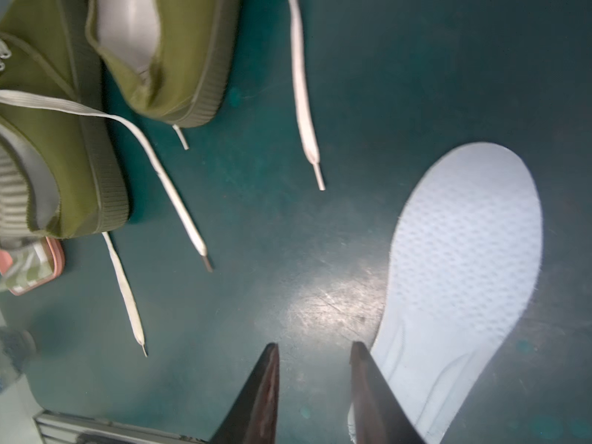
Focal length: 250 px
how far is it the loose pale insole at <466, 249> to the surface at <148, 204>
A rough figure will do. Answer in a sentence.
The distance of the loose pale insole at <466, 249> from the surface at <148, 204> is about 321 millimetres.
how far is it the surface at <585, 266> to the surface at <161, 39>
A rough figure will do. Answer in a sentence.
The distance of the surface at <585, 266> from the surface at <161, 39> is about 303 millimetres.
how far is it the surface at <403, 344> to the surface at <266, 99>
A rough figure will do. Answer in a sentence.
The distance of the surface at <403, 344> from the surface at <266, 99> is about 215 millimetres.
how far is it the surface at <463, 67> to the surface at <12, 97>
A rough figure will do. Answer in a sentence.
The distance of the surface at <463, 67> from the surface at <12, 97> is about 351 millimetres.
Does the surface at <161, 39> or the surface at <12, 97> sit farther from the camera? Answer in a sentence.
As for the surface at <161, 39> and the surface at <12, 97>, the farther away is the surface at <12, 97>.
Is the loose pale insole at <466, 249> more distant from the camera than 220 millimetres? Answer yes or no.
No.
Looking at this photo, what's the depth of the surface at <403, 344>? A rough figure will do. Answer in a sentence.
The surface at <403, 344> appears at a camera distance of 189 millimetres.
ok so the surface at <148, 204> and the surface at <463, 67>, which one is further away from the camera in this shot
Answer in a sentence.
Between the surface at <463, 67> and the surface at <148, 204>, the one that lies farther from the camera is the surface at <148, 204>.
